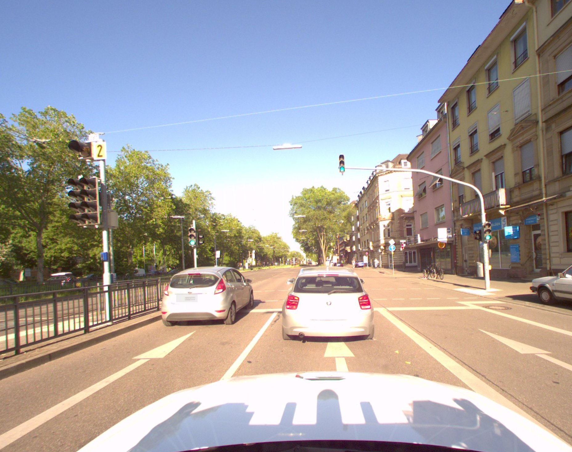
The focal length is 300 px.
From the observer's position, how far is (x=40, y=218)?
36.6 metres

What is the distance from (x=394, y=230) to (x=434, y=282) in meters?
30.4

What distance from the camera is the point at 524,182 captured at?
1527 centimetres

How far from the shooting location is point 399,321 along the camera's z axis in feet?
23.0

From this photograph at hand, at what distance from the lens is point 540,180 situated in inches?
550

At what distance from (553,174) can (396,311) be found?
1170 cm

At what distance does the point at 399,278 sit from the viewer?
2265cm

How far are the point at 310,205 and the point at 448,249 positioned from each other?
132 feet

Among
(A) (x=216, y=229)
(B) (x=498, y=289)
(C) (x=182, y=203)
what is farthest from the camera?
(A) (x=216, y=229)

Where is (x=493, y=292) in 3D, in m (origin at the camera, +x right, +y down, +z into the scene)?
(8.91, 2.78, 11.78)

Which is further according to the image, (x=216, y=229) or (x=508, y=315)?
(x=216, y=229)

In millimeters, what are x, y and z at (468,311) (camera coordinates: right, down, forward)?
(5280, 2416, 7917)

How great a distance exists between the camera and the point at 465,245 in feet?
71.3

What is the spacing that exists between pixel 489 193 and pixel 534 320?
13237 millimetres

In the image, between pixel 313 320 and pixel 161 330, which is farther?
pixel 161 330

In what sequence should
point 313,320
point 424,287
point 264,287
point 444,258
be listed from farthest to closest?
point 444,258 → point 264,287 → point 424,287 → point 313,320

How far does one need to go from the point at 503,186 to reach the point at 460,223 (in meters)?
5.35

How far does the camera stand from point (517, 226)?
50.4 ft

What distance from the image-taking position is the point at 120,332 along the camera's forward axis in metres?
6.77

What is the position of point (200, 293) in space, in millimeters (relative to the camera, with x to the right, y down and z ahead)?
(-1883, 1517, 6799)

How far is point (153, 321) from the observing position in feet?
22.7

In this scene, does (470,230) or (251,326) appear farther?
(470,230)

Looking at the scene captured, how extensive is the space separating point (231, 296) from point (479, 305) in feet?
25.8
